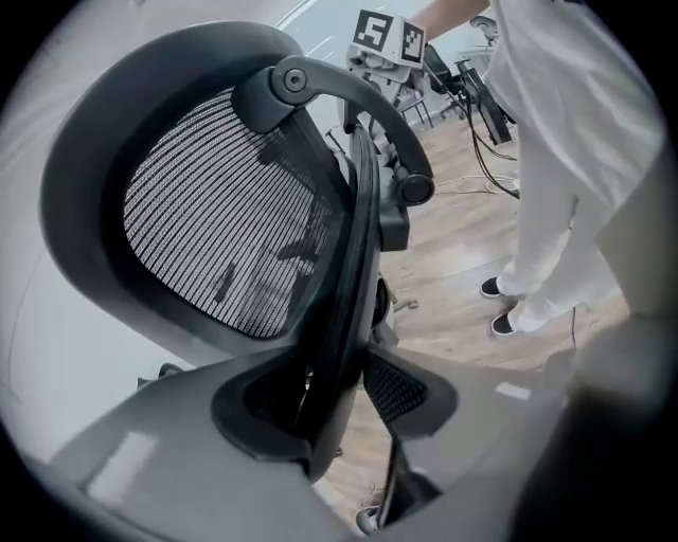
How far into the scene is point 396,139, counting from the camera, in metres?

About 0.203 metres from the camera.

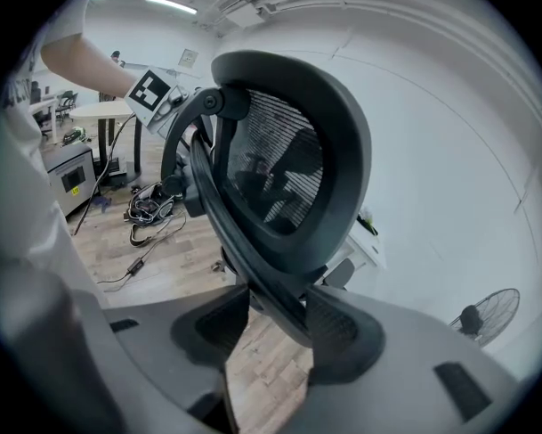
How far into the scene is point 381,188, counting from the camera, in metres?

About 0.968 metres from the camera.

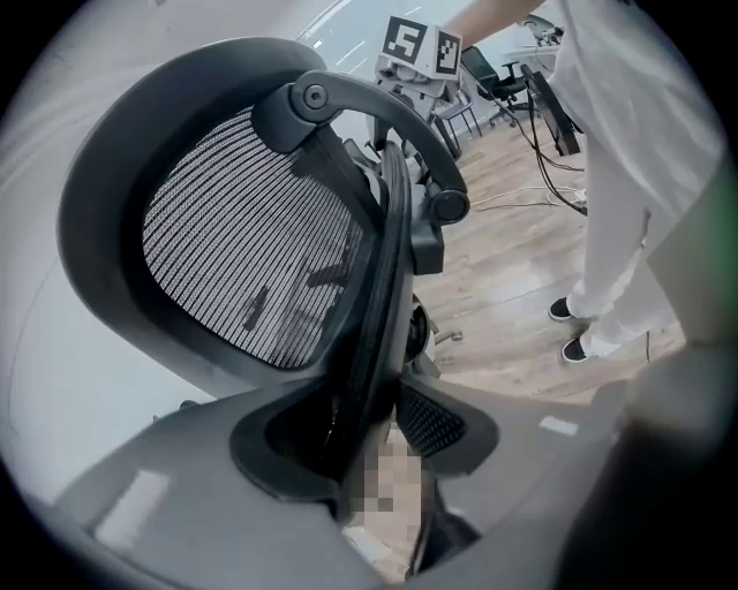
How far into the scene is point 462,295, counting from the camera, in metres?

About 0.952 metres from the camera.

